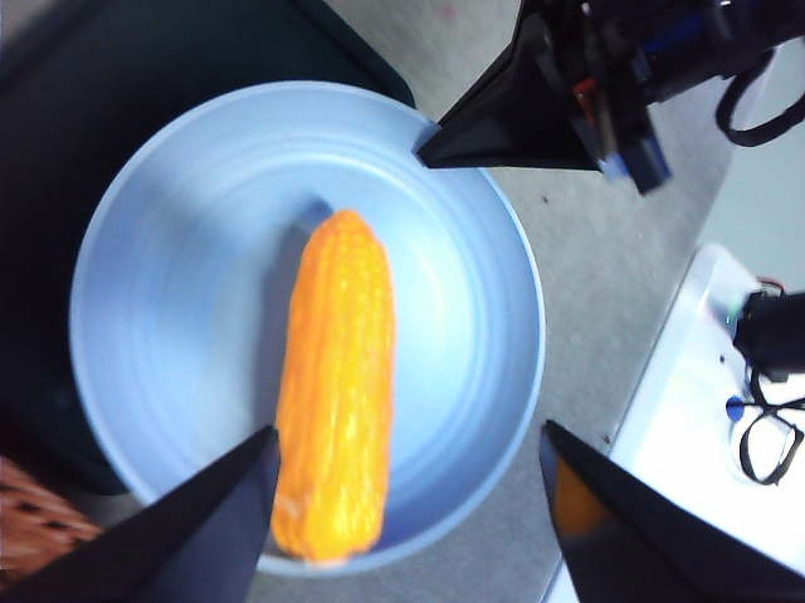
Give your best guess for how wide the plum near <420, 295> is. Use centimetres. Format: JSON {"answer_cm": null}
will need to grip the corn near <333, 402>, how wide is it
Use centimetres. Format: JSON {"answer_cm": 4.5}
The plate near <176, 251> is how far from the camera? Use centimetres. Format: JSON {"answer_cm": 24.7}
